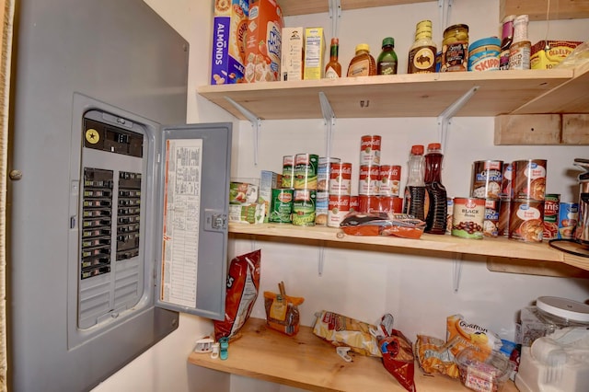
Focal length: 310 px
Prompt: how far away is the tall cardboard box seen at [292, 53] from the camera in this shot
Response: 997 mm.

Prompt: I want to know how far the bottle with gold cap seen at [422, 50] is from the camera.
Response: 913 mm.

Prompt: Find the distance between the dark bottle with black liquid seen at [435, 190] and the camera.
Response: 966 mm.

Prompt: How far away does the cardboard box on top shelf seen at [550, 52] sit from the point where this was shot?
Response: 885 mm.

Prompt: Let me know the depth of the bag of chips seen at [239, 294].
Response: 1094 mm.

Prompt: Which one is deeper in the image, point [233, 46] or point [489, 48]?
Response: Point [233, 46].

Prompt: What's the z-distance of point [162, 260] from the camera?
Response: 880 mm.

